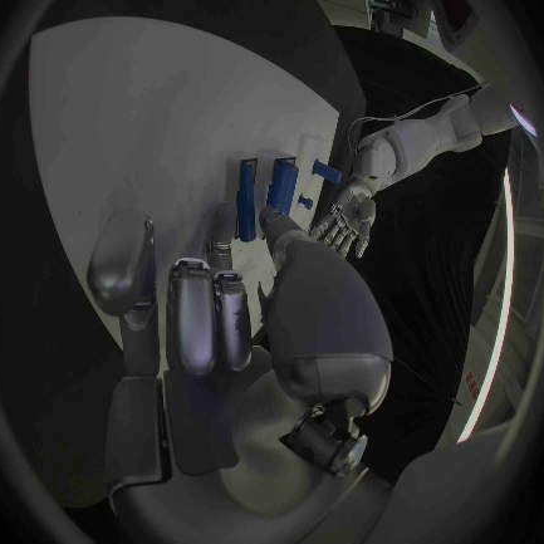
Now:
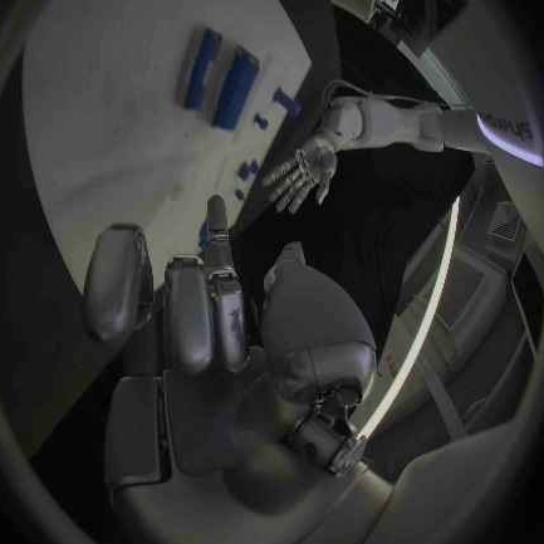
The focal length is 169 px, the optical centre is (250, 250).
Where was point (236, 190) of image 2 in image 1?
hidden
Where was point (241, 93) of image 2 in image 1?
[286, 203]
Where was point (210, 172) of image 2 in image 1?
[266, 266]
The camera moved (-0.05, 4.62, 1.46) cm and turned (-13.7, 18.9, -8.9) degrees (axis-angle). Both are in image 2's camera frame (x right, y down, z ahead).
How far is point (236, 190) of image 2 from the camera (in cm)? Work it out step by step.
Same point in image 1: hidden, so can't triangulate
Depth by eye ≈ 35.4 cm
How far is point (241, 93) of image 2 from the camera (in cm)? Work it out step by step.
Same point in image 1: (286, 203)
Lens distortion: too large to triangulate
Depth by eye ≈ 13.0 cm
